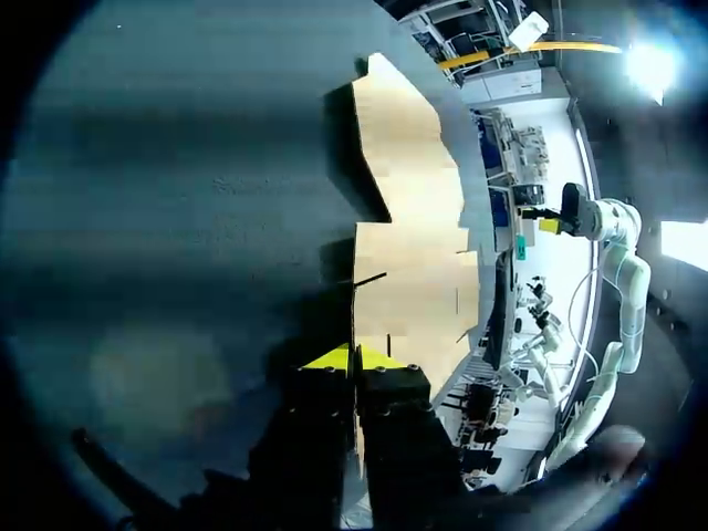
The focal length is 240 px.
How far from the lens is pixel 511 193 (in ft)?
11.320

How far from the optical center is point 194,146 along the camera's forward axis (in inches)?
2.96

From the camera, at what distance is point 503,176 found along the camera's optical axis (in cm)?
345.6

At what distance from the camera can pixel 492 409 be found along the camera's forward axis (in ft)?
5.017

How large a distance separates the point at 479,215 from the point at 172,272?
0.569 metres

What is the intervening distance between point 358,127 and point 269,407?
0.633ft

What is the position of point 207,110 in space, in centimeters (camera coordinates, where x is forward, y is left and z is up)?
(7.7, 7.0, 7.1)

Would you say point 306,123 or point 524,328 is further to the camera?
point 524,328

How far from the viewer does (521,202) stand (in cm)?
341.4

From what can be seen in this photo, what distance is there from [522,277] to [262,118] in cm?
498.4

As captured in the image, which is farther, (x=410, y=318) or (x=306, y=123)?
(x=410, y=318)

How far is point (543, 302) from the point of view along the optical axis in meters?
1.636

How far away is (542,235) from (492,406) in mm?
3532

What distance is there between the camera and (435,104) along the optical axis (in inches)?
12.51

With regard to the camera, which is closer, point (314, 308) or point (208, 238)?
point (208, 238)

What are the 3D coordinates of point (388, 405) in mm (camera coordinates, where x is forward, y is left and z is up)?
(68, -11, -49)

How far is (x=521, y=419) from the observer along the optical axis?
11.541ft

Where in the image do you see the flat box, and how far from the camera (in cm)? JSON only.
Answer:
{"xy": [409, 254], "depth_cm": 19.7}
